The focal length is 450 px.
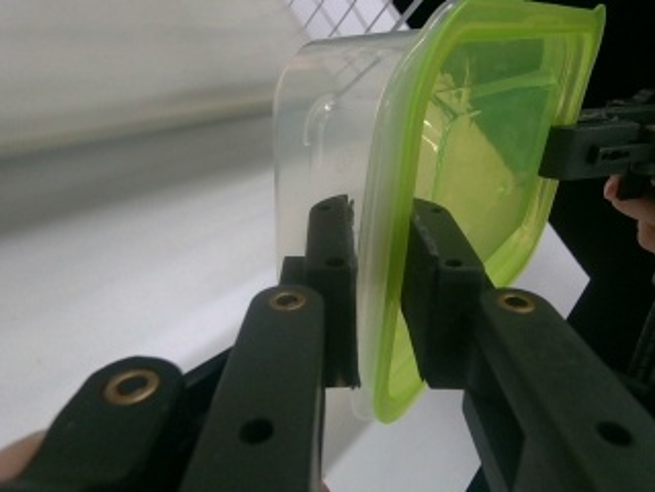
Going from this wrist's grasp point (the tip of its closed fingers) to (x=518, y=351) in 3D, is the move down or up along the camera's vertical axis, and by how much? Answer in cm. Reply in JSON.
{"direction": "down", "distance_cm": 2.0}

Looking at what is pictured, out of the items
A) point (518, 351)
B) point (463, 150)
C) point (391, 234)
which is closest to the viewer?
point (518, 351)

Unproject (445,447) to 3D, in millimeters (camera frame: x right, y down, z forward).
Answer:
(80, 137, 298)

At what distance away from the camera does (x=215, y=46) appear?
33.2 centimetres

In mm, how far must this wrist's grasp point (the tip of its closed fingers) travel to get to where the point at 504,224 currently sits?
132

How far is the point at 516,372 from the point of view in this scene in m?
0.061

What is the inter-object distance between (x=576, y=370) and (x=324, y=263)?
1.77 inches

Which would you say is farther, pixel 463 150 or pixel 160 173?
pixel 160 173

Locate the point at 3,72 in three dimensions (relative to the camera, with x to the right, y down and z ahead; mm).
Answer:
(-167, -89, 234)

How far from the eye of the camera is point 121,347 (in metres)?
0.219

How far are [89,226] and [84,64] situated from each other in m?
0.100

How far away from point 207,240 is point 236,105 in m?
0.107

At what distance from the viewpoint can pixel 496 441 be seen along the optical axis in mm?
71

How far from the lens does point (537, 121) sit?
19.0cm

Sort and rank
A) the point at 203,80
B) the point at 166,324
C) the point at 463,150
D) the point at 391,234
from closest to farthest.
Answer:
1. the point at 391,234
2. the point at 463,150
3. the point at 166,324
4. the point at 203,80

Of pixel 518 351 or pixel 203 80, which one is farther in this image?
pixel 203 80

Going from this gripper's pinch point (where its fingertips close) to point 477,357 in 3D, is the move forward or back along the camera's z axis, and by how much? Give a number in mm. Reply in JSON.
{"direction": "back", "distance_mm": 29}

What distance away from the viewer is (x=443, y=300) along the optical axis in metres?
0.083

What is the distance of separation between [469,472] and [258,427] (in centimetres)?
30.0

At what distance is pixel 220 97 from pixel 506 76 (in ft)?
0.669

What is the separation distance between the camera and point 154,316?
234mm

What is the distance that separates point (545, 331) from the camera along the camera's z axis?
68 mm

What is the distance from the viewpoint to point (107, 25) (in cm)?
28.4

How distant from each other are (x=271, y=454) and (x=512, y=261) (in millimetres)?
199

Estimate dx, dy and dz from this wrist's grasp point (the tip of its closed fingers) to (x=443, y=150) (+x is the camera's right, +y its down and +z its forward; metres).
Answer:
(0.039, -0.035, 0.074)

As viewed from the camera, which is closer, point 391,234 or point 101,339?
point 391,234

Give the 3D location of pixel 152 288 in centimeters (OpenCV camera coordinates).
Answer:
(-9.3, 2.2, 24.1)
